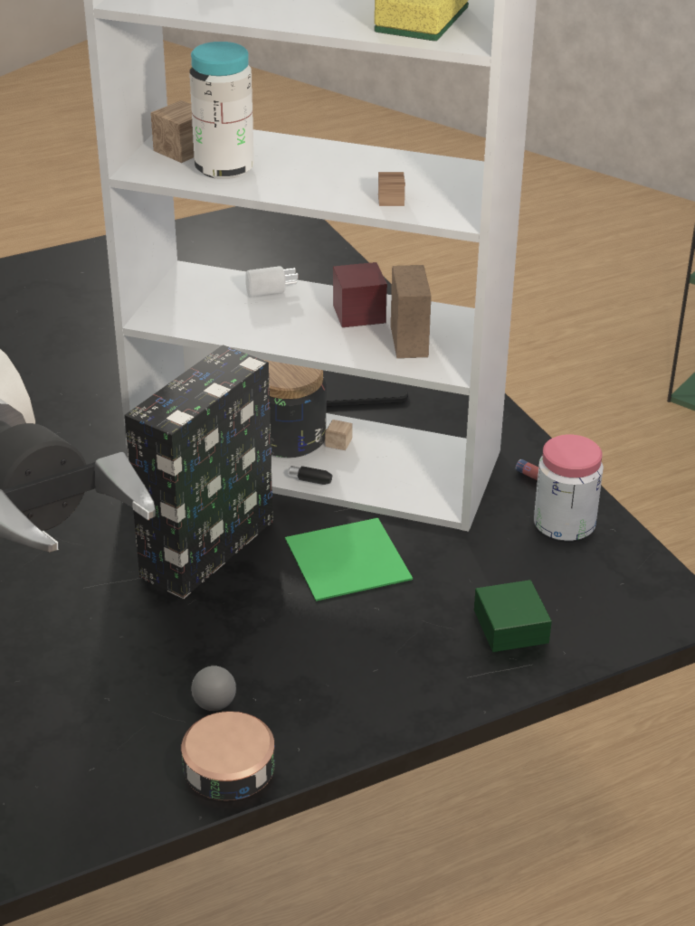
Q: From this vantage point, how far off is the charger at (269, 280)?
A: Roughly 1.76 m from the viewpoint.
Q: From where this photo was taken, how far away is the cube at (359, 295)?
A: 1.70 m or so.
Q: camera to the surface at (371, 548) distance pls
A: The depth is 1.71 m.
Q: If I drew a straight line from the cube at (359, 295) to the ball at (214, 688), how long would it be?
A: Looks like 0.47 m.
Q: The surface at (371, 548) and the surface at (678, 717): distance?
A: Somewhere around 1.20 m.
